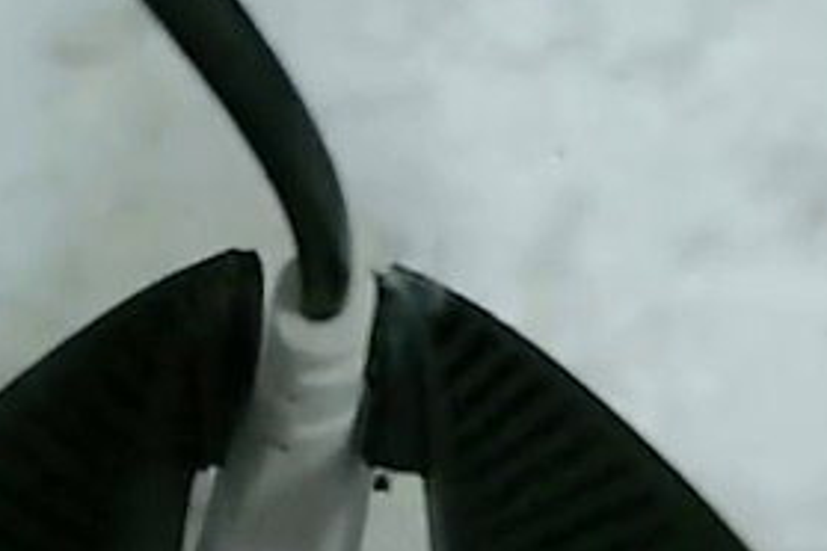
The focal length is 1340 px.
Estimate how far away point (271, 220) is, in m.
0.19
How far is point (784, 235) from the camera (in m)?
0.19
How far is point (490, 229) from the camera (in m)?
0.19
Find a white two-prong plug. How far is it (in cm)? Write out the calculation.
Pixel: (286, 454)
Edge pixels: (239, 435), (369, 465)
Apparent size = √((369 - 239)² + (465 - 435)²) = 133 px
True size ≈ 1.2 cm
Distance = focal length · true size / apparent size = 1340 · 1.2 / 133 = 12.1 cm
